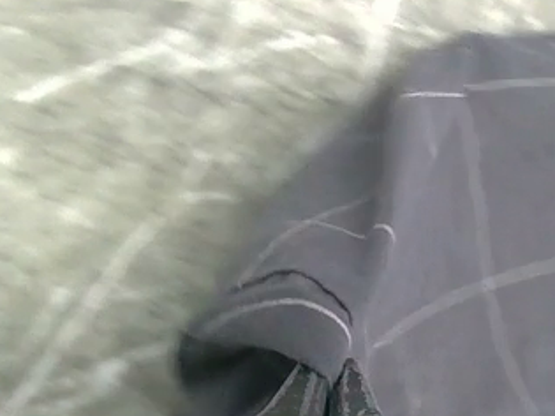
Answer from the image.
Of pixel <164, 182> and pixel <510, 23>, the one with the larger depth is pixel <510, 23>.
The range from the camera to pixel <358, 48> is 0.410 m.
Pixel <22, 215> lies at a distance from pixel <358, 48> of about 0.207 m.
